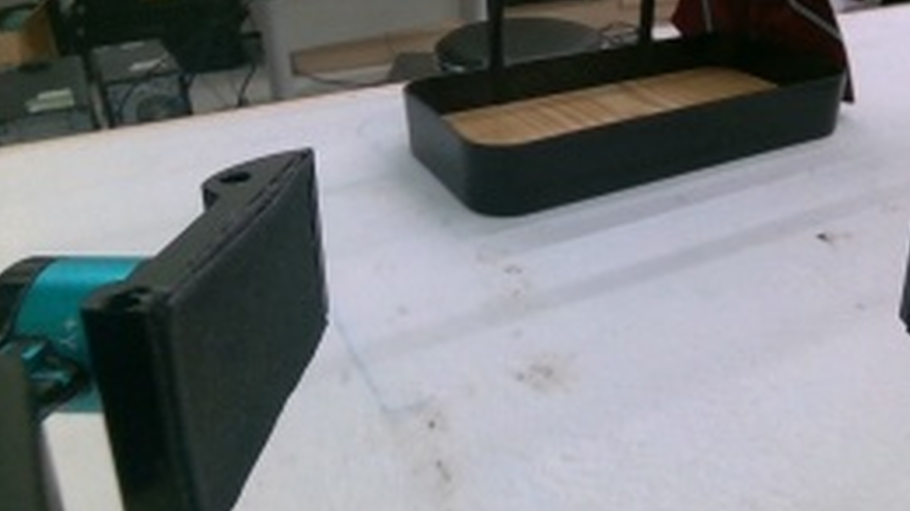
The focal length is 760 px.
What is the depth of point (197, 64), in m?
2.59
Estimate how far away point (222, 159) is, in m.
0.35
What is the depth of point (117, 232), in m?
0.29
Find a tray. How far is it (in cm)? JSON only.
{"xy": [656, 124], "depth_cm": 31.1}
